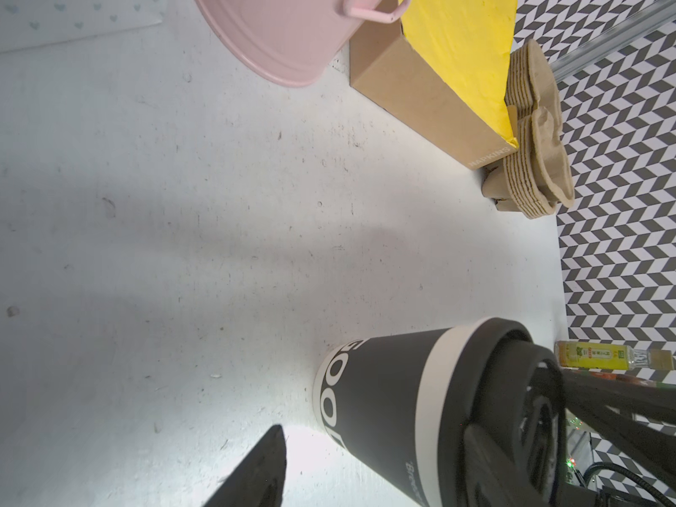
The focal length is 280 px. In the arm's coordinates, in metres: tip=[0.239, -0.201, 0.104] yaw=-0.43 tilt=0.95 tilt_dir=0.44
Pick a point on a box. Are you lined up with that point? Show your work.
Box: pixel (392, 76)
Where the gripper would land if it went straight down: (256, 400)
Offset right in the picture ≈ 0.082 m
Offset up in the picture ≈ 0.234 m
Picture right, in the arm's axes = (cos(yaw), sin(yaw)) = (cos(-0.43), sin(-0.43)) = (0.909, -0.417)
Picture up, in the arm's axes = (-sin(yaw), cos(yaw)) = (0.417, 0.909)
Move = offset right × picture right + offset up × picture up = 0.082 × (0.909, -0.417) + 0.234 × (0.417, 0.909) = (0.172, 0.179) m
New position = tip + move = (0.239, -0.201) + (0.172, 0.179) = (0.411, -0.022) m
Length of the move = √(0.172² + 0.179²) = 0.248 m
Lined up (within 0.02 m)? 0.248 ≥ 0.02, so no
